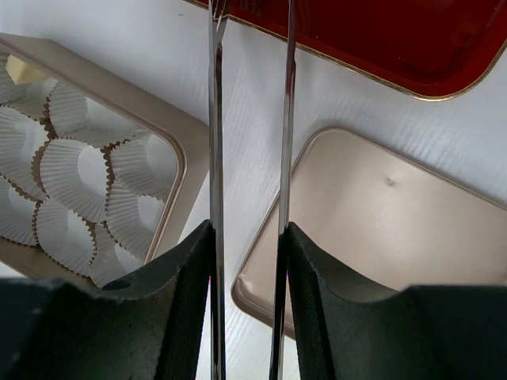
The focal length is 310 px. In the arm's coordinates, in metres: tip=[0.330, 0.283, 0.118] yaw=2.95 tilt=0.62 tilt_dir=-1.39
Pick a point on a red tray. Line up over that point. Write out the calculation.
Red tray: pixel (430, 49)
Going straight down, the gripper lands at: (283, 177)
Error right in the image ≈ 0.090 m
Error up in the image ≈ 0.090 m
Image right, in the arm's axes = (cos(yaw), sin(yaw)) = (cos(2.95), sin(2.95)) = (-0.982, 0.190)
Image up, in the arm's axes = (-sin(yaw), cos(yaw)) = (-0.190, -0.982)
Move = error right × image right + error up × image up = 0.090 × (-0.982, 0.190) + 0.090 × (-0.190, -0.982) = (-0.105, -0.071) m
Target = tip + move = (0.330, 0.283) + (-0.105, -0.071) = (0.225, 0.212) m
Length of the move = √((-0.105)² + (-0.071)²) = 0.127 m
Already lined up (within 0.02 m)? 0.127 ≥ 0.02, so no
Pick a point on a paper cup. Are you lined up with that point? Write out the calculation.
Paper cup: pixel (64, 233)
Going straight down, the gripper lands at: (283, 177)
Error right in the image ≈ -0.200 m
Error up in the image ≈ -0.065 m
Image right, in the arm's axes = (cos(yaw), sin(yaw)) = (cos(2.95), sin(2.95)) = (-0.982, 0.190)
Image up, in the arm's axes = (-sin(yaw), cos(yaw)) = (-0.190, -0.982)
Move = error right × image right + error up × image up = -0.200 × (-0.982, 0.190) + (-0.065) × (-0.190, -0.982) = (0.209, 0.026) m
Target = tip + move = (0.330, 0.283) + (0.209, 0.026) = (0.539, 0.309) m
Length of the move = √(0.209² + 0.026²) = 0.211 m
Lined up (within 0.02 m)? 0.211 ≥ 0.02, so no
